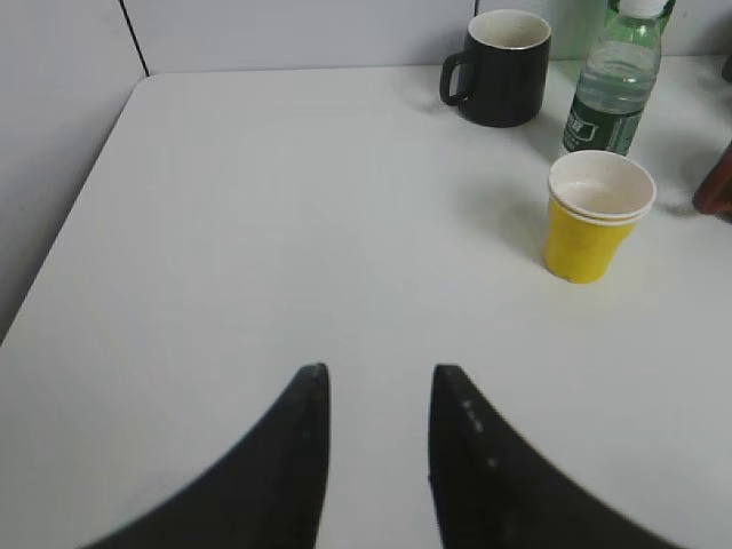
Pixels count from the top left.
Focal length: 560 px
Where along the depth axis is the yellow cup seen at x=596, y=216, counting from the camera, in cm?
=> 38.3
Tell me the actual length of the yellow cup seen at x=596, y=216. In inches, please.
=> 3.9
